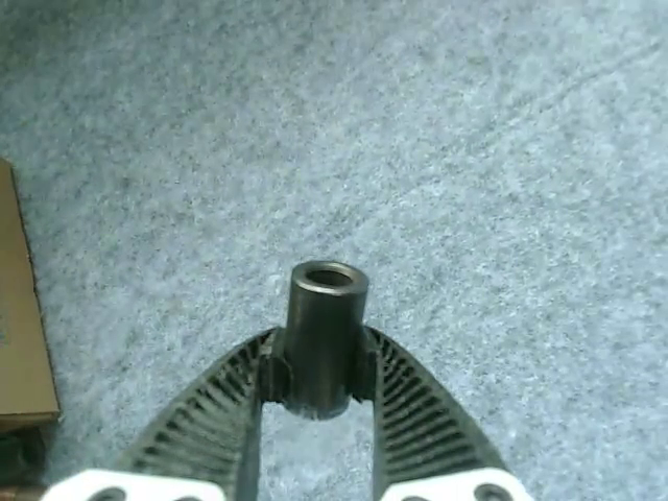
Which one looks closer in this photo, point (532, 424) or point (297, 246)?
point (532, 424)

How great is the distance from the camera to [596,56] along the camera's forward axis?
0.664ft

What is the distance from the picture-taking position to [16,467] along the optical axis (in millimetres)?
205

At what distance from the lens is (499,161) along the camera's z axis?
0.659ft

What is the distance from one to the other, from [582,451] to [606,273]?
0.214 ft

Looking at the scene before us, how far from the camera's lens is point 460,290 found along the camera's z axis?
191 millimetres

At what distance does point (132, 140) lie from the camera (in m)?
0.25

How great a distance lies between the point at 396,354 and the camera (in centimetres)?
10.9

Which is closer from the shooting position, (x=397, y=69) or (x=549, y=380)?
(x=549, y=380)

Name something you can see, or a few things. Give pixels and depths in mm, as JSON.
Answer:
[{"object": "dark sleeve", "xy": [327, 303], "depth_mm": 98}]

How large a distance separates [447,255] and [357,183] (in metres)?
0.05

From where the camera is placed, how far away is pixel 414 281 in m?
0.20

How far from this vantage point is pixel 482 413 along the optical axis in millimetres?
178

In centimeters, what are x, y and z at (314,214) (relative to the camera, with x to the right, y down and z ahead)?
(-1.4, -1.7, 21.6)

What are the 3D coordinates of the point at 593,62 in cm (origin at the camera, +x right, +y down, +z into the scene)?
(10.6, -8.1, 20.2)

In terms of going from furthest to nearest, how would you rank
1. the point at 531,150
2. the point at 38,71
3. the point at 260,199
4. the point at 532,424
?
the point at 38,71 > the point at 260,199 > the point at 531,150 > the point at 532,424

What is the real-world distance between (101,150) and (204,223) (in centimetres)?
8.1

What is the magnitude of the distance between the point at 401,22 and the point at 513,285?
13.8cm
